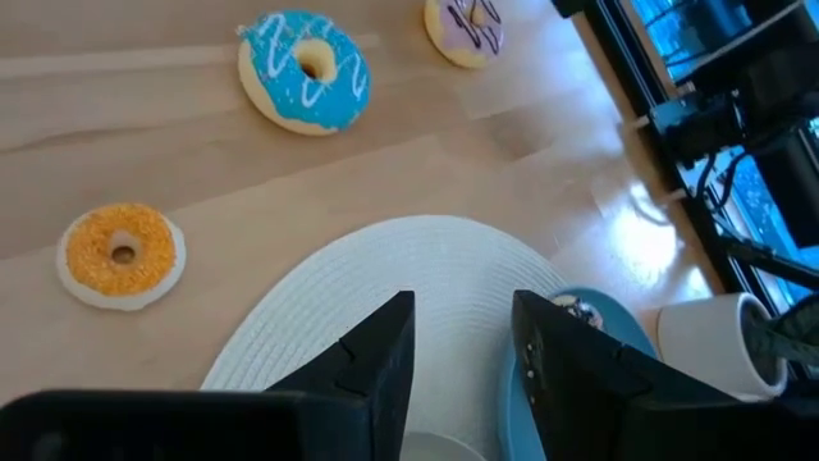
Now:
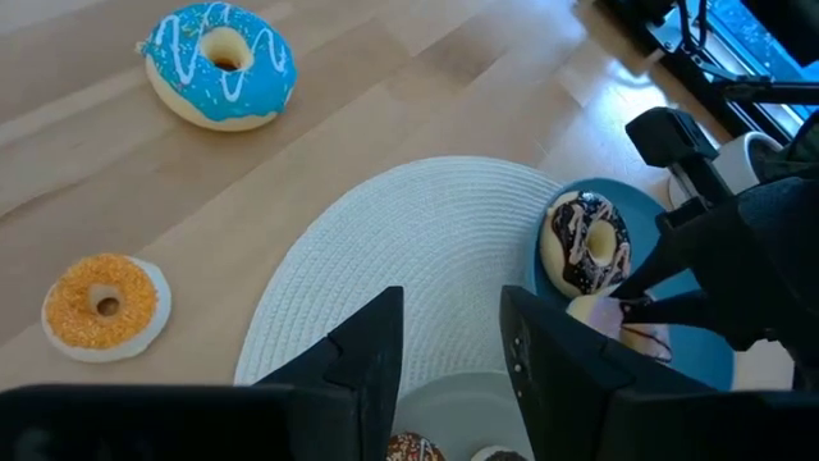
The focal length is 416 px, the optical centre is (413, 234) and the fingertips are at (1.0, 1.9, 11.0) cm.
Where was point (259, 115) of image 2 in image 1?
[322, 126]
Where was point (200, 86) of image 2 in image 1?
[283, 83]
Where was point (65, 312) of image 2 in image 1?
[85, 246]
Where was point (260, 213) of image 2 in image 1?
[291, 215]
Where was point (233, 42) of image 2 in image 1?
[324, 55]
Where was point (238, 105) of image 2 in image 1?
[309, 111]
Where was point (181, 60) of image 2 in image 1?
[274, 55]
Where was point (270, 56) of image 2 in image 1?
[352, 79]
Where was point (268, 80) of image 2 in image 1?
[343, 98]
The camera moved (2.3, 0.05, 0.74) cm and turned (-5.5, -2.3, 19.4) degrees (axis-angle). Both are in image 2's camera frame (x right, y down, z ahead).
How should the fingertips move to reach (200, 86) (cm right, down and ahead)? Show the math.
Match in image 1: (283, 83)
Lens distortion: small
With the camera's turn undone = (283, 83) rotated by (5.5, 2.3, -19.4) degrees = (247, 90)
Parallax in x = 247 − 200 = 47 px
Pixels from centre = 247 − 413 = -166 px
Depth = (focal length × move right − pixels from centre × move ahead) ÷ parallax = (416 × 2.3 − (-166) × 0.74) ÷ 47 = (956.8 − (-122.84)) ÷ 47 = 1079.64 ÷ 47 = 23.0 cm
Right of the camera ≈ -11.9 cm
Down from the camera ≈ -8.3 cm
From the fingertips = (right, down, depth) − fingertips = (-11.9, -8.3, 23.0) − (1.0, 1.9, 11.0) = (-12.9, -10.2, 12.0) cm
If I closed now, would that point be between the fingertips? no
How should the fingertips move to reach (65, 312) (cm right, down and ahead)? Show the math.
Match in image 1: (85, 246)
Lens distortion: small
With the camera's turn undone = (85, 246) rotated by (5.5, 2.3, -19.4) degrees = (129, 308)
Parallax in x = 129 − 65 = 64 px
Pixels from centre = 129 − 413 = -284 px
Depth = (focal length × move right − pixels from centre × move ahead) ÷ parallax = (416 × 2.3 − (-284) × 0.74) ÷ 64 = (956.8 − (-210.16)) ÷ 64 = 1166.96 ÷ 64 = 18.2 cm
Right of the camera ≈ -15.4 cm
Down from the camera ≈ 3.5 cm
From the fingertips = (right, down, depth) − fingertips = (-15.4, 3.5, 18.2) − (1.0, 1.9, 11.0) = (-16.4, 1.6, 7.2) cm
If I closed now, would that point be between the fingertips? no
